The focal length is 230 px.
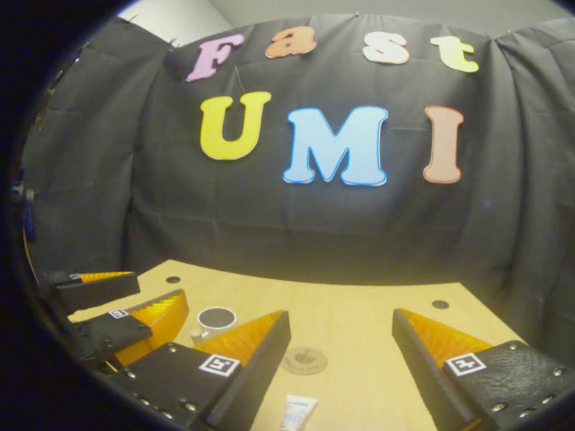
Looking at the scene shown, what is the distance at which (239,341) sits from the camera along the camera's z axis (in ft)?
0.33

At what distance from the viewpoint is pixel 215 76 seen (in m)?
0.81

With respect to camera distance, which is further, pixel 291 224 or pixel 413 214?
pixel 291 224

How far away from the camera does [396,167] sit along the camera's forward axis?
64.3cm

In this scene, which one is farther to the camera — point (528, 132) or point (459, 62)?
point (459, 62)

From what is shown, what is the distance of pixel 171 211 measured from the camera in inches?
35.29

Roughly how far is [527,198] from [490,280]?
14.39 inches

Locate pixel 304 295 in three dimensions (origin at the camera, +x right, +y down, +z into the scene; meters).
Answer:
(0.038, 0.251, 0.584)

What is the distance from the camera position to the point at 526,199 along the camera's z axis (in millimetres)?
411

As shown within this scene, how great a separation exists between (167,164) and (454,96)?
1.20 meters

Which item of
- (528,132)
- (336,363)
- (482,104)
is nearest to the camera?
(336,363)

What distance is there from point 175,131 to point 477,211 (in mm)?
1259

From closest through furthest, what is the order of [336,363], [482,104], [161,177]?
[336,363], [482,104], [161,177]

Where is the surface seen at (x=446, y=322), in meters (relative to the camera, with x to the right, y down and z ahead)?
(0.349, 0.295, 0.368)

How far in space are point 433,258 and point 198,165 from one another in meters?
0.98

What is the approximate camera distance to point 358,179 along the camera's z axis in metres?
0.69

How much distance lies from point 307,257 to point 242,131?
58.7cm

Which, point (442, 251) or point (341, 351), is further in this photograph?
point (442, 251)

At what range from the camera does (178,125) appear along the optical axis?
0.85 metres

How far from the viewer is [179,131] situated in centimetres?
84.9

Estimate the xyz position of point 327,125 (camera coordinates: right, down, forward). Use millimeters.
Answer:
(124, -349, 700)

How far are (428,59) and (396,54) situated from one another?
0.14m

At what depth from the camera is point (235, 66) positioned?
78.0 cm
